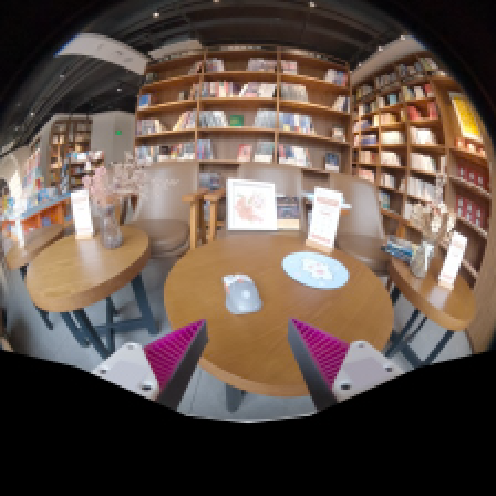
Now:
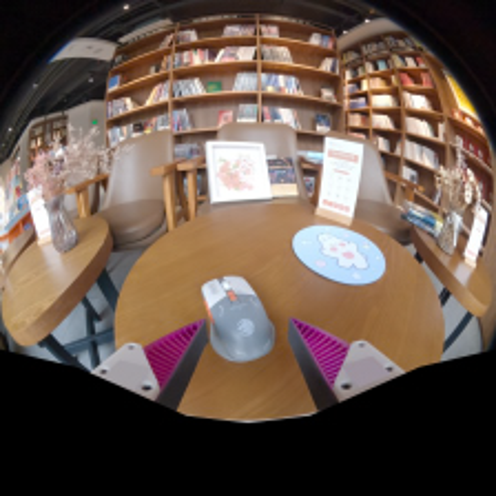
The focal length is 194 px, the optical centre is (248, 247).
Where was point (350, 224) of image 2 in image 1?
[330, 253]
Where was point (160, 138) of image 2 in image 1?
[188, 168]
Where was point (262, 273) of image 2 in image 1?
[259, 276]
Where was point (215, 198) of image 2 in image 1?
[231, 226]
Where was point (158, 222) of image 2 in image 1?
[183, 239]
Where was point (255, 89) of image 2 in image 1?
[273, 127]
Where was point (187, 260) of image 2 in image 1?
[212, 264]
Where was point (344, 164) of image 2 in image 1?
[327, 208]
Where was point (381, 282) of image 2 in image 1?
[340, 289]
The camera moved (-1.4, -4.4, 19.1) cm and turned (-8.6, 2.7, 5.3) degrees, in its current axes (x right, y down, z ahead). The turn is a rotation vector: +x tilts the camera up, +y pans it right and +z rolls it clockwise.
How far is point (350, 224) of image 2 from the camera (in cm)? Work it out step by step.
In image 1: (330, 253)
Lens distortion: too large to triangulate
Estimated depth ≈ 46.1 cm
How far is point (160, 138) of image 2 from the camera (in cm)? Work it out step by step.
In image 1: (188, 168)
Lens distortion: too large to triangulate
Estimated depth ≈ 91.9 cm
